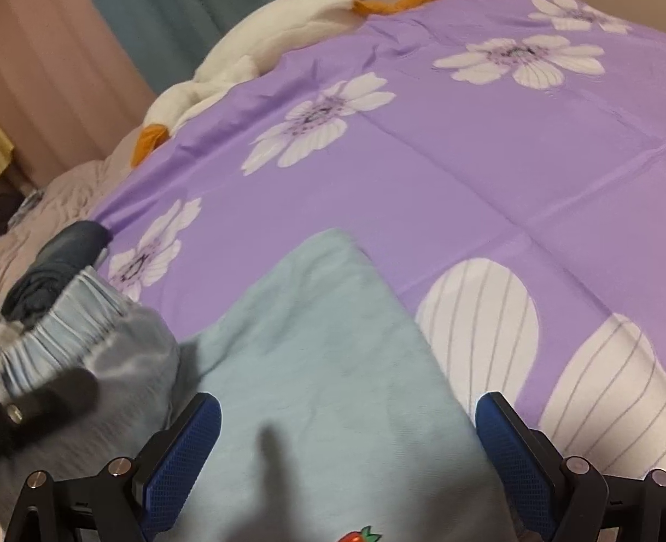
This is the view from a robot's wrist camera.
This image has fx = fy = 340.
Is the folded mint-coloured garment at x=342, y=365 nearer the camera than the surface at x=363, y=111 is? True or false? true
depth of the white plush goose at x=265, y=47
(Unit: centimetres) It's 63.6 cm away.
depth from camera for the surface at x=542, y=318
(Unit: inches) Approximately 4.6 in.
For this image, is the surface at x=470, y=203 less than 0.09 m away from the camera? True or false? false
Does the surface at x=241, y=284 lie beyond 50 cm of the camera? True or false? false
